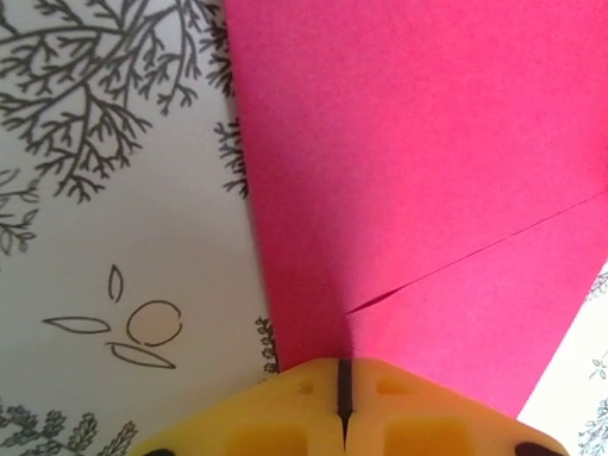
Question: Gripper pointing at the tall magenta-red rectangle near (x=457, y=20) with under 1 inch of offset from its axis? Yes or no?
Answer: No.

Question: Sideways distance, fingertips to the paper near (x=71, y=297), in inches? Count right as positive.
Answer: -1.3

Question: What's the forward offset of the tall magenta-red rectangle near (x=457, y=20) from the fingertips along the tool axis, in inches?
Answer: 0.5

